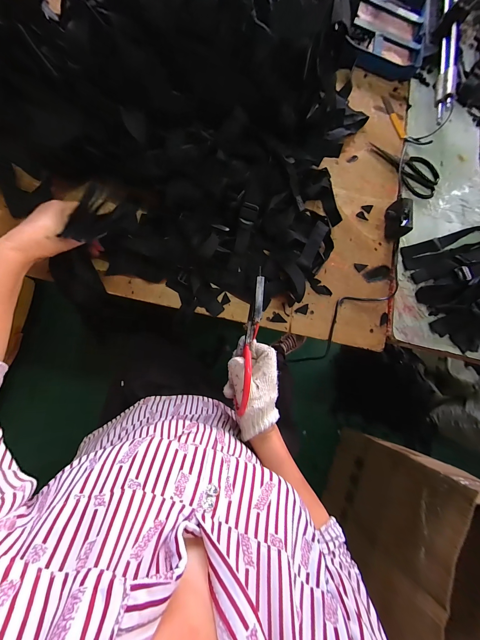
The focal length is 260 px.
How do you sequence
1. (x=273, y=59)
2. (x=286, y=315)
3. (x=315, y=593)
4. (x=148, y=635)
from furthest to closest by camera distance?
1. (x=286, y=315)
2. (x=273, y=59)
3. (x=315, y=593)
4. (x=148, y=635)

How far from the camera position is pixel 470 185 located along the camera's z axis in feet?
1.94

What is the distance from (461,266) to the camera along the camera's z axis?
502mm

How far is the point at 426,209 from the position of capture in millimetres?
551

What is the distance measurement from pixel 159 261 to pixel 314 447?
1.04 meters

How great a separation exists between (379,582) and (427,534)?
0.22 meters

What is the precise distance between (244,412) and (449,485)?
76.0cm

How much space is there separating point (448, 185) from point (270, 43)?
0.49 meters

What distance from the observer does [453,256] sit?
0.52 meters

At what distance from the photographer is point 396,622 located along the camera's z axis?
67.7cm

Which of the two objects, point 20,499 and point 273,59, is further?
point 273,59

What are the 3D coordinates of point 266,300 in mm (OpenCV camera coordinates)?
(49, -36, 486)

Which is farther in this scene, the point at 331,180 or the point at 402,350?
the point at 402,350

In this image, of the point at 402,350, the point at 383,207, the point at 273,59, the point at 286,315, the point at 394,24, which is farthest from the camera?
the point at 402,350

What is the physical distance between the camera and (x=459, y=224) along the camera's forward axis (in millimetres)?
552

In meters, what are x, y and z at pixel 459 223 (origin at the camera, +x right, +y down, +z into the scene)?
(0.471, -0.206, 0.555)

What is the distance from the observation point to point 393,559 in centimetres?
74.2

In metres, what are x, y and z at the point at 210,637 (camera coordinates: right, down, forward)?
(-0.019, 0.196, 0.160)

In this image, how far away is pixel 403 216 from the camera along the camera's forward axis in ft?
1.64

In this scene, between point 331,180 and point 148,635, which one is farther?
point 331,180

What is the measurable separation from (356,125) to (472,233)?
0.34m

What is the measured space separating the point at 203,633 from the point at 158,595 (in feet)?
0.13

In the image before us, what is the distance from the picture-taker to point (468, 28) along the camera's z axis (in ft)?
2.18
